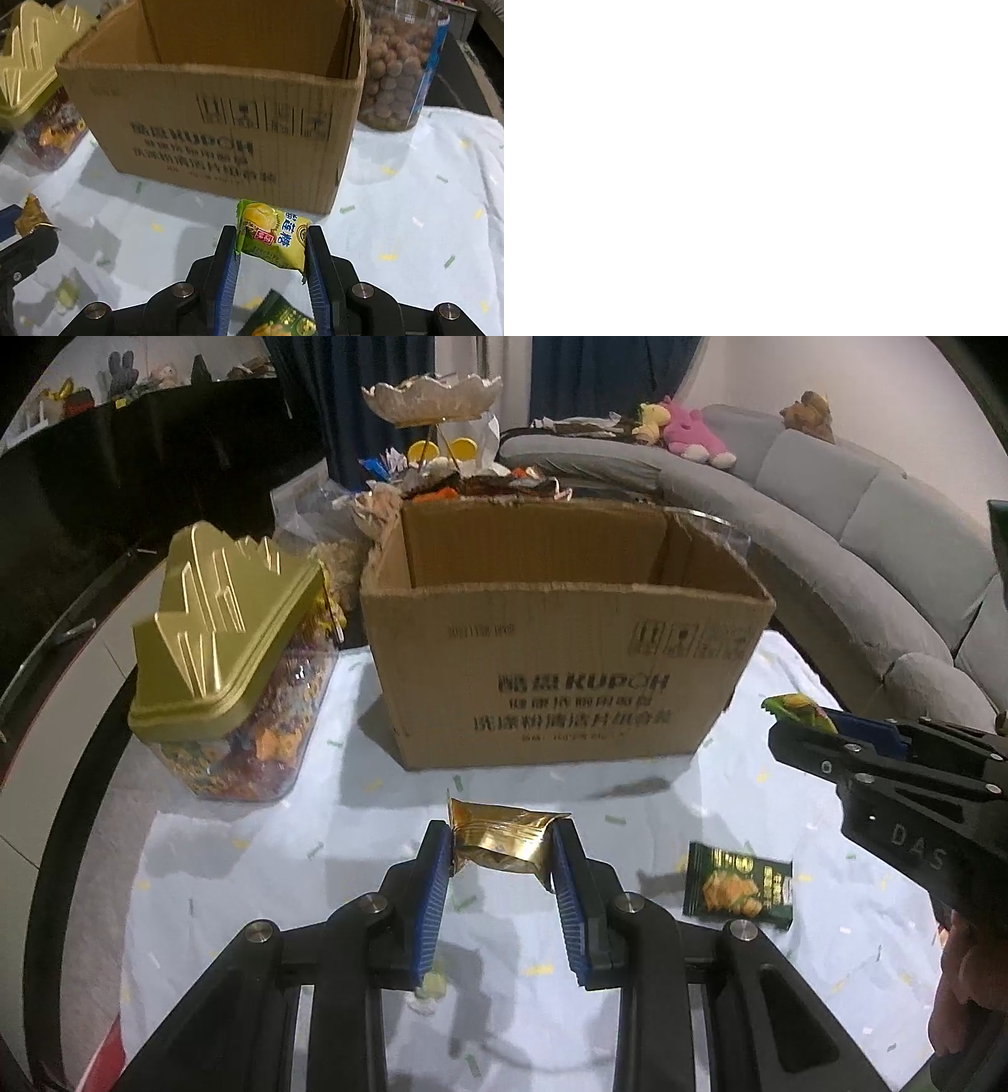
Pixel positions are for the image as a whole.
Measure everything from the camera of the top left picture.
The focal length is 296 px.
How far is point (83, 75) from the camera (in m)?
0.181
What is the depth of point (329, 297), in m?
0.072
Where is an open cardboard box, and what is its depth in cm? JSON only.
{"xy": [219, 113], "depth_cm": 18.0}
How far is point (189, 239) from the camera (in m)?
0.250
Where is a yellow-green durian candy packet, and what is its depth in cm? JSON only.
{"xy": [272, 233], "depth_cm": 10.5}
